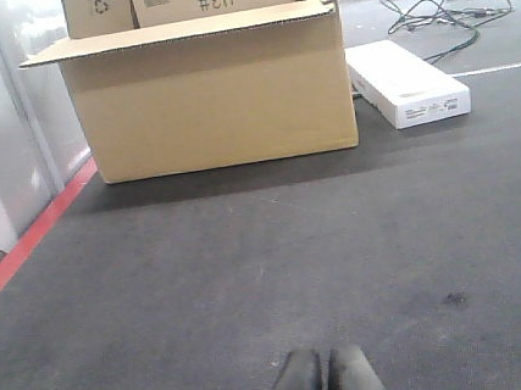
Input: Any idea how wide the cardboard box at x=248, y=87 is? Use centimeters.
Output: Approx. 24.1 cm.
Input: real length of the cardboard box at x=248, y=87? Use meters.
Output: Approx. 0.440 m.
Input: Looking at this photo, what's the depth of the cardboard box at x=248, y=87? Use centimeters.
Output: Approx. 97.0 cm.
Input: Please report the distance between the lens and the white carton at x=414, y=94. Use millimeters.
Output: Approx. 1087 mm.
